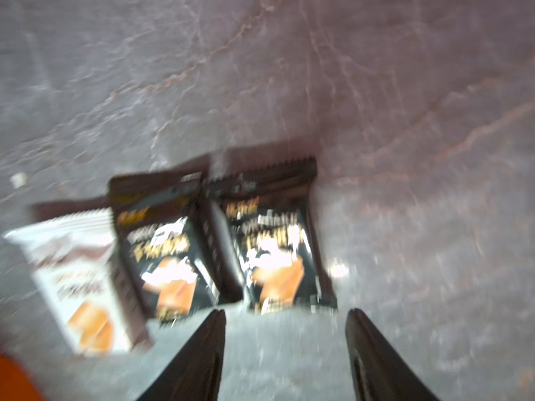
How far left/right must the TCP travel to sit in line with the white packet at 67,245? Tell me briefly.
Estimate: 12.1 cm to the left.

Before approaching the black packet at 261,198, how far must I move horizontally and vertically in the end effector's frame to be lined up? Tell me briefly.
Go 1.1 cm to the left and 3.8 cm up.

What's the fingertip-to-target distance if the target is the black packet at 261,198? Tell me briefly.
I'd put it at 5.4 cm.

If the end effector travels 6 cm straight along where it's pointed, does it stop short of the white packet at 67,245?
nope

